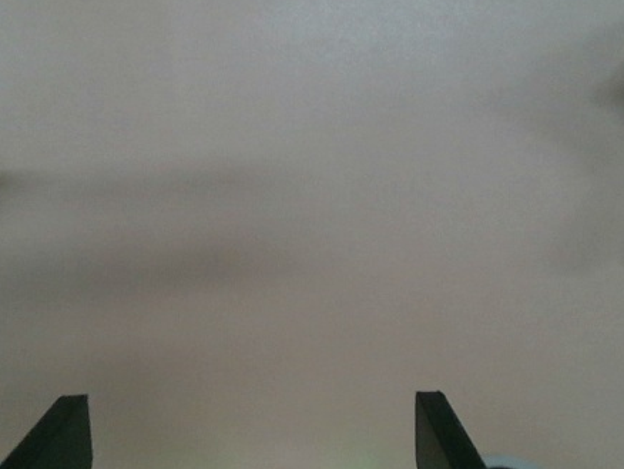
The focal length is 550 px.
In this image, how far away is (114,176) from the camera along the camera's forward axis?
2.022 feet

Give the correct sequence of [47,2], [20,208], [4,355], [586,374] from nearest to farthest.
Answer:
[47,2] < [20,208] < [4,355] < [586,374]

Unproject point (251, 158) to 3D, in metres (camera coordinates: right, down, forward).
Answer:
(-0.069, -0.086, 0.620)

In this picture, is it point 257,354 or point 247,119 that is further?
point 257,354

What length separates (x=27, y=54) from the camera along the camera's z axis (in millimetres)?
573

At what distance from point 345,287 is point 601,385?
1.178 feet

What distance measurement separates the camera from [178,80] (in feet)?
1.937

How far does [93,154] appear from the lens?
0.608 m

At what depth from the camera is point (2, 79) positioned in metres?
0.578

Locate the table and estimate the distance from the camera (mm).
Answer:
(248,434), 721 mm

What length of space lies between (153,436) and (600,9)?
73.4 cm

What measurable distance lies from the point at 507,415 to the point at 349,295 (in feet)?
0.878

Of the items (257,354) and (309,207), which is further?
(257,354)

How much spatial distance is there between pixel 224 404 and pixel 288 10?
0.480 meters

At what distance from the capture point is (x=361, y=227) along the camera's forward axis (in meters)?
0.651

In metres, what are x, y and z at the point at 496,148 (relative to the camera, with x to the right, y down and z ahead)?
(0.210, -0.098, 0.633)

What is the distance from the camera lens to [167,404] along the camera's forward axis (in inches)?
27.65

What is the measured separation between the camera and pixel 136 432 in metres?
0.712
